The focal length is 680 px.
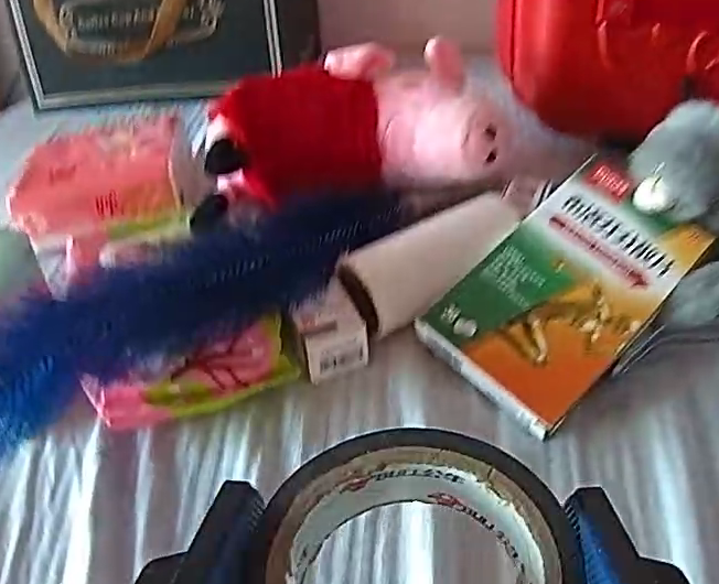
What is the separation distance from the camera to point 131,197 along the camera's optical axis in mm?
396

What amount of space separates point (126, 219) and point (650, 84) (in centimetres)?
35.3

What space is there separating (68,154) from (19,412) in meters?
0.246

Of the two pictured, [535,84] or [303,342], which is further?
[535,84]

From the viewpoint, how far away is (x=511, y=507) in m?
0.105

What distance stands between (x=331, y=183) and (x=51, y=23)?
13.92 inches

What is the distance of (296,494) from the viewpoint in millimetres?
110

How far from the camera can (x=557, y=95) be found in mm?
443

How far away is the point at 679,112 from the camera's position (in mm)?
344

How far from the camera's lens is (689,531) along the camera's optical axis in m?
0.252

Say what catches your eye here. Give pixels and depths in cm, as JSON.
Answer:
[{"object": "fluffy blue feather-like duster", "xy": [100, 339], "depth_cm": 26.6}, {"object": "dark gift bag", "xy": [159, 6], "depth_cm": 51.5}, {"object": "glossy green-and-orange carton", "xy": [558, 298], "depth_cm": 31.4}, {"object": "cardboard tube", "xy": [426, 258], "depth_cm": 33.7}]

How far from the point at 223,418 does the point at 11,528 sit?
119mm

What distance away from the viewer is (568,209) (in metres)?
0.340

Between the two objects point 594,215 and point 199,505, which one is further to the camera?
point 594,215

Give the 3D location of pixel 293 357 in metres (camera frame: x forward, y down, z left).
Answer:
(0.329, 0.032, 0.032)

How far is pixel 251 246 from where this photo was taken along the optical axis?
0.329 meters

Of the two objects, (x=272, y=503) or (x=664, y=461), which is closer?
(x=272, y=503)

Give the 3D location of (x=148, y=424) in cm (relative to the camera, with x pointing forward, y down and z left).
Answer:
(31.5, 6.3, 10.3)
